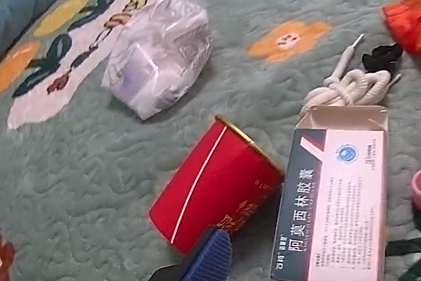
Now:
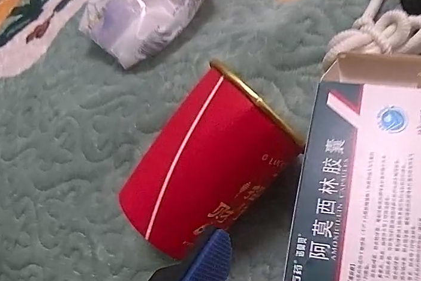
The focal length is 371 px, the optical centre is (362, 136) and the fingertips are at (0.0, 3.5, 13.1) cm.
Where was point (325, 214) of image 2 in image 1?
[299, 220]
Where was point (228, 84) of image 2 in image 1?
[229, 132]
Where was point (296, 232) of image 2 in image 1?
[279, 233]
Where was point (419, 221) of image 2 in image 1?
[365, 223]
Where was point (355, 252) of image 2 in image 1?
[320, 245]
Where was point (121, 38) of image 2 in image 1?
[139, 95]
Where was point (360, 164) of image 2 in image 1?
[324, 186]
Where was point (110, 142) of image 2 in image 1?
[133, 178]
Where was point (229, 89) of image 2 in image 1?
[231, 135]
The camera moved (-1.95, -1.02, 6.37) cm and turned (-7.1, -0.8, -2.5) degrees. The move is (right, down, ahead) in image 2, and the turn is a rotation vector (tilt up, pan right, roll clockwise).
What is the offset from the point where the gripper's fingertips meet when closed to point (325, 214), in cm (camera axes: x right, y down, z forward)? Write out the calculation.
Match in image 1: (299, 220)
Lens distortion: small
With the camera's turn undone = (299, 220) rotated by (7.1, 0.8, 2.5) degrees = (303, 170)
Shift in y = 170 − 214 = -44 px
Pixels from centre = 170 − 136 = 34 px
Depth = (focal length × move down − pixels from centre × move ahead) / shift = (371 × (-1.02) − 34 × 6.37) / (-44) = (-378.42 − 216.58) / (-44) = -595 / (-44) = 13.5 cm
Right of the camera = (x − centre x) × depth / focal length = (325 − 362) × 13.5 / 371 = -1.3 cm
Down from the camera = (y − centre y) × depth / focal length = (214 − 136) × 13.5 / 371 = 2.8 cm
Offset = (right, down, depth) − fingertips = (-1.3, 2.8, 13.5) − (0.0, 3.5, 13.1) = (-1.3, -0.7, 0.4) cm
Between the fingers? maybe
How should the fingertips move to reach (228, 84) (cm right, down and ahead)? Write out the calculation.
Match in image 1: (229, 132)
Lens distortion: small
With the camera's turn undone = (229, 132) rotated by (7.1, 0.8, 2.5) degrees = (235, 80)
Shift in x = 235 − 228 = 7 px, too small to triangulate
Estimated depth ≈ 14.4 cm
Right of the camera ≈ -5.5 cm
Down from the camera ≈ -2.1 cm
Offset = (right, down, depth) − fingertips = (-5.5, -2.1, 14.4) − (0.0, 3.5, 13.1) = (-5.5, -5.6, 1.3) cm
Between the fingers? no
